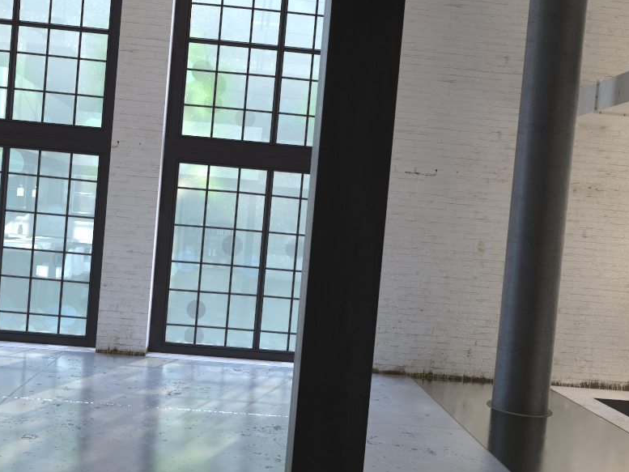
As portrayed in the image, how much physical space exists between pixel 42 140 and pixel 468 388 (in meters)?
5.46

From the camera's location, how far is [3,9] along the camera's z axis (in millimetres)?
7945

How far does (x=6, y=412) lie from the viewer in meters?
5.37

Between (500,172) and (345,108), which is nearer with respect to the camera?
(345,108)

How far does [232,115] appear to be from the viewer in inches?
325

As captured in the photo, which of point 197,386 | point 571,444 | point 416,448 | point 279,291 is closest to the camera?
point 416,448

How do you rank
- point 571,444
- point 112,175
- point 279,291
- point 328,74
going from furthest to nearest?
point 279,291, point 112,175, point 571,444, point 328,74

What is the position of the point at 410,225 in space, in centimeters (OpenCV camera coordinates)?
(108, -12, 817)

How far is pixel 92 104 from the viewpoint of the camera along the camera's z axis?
8.08 metres

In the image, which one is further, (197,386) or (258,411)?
(197,386)

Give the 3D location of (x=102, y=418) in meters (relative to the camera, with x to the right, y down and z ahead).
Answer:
(-1.64, 1.41, 5.47)

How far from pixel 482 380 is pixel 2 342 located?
18.0ft

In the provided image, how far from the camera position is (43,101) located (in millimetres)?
8005

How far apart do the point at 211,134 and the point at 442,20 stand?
2.89m

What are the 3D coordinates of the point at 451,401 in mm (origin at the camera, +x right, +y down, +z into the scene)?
(1347, 1632, 7163)

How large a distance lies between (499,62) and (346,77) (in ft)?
23.5

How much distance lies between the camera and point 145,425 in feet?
17.7

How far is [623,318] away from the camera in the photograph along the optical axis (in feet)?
27.8

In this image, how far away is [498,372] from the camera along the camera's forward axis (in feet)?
23.2

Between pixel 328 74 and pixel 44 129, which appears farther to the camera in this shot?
pixel 44 129

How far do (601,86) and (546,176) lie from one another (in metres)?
1.30

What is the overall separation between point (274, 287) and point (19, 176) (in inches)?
125

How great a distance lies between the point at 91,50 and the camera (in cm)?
806
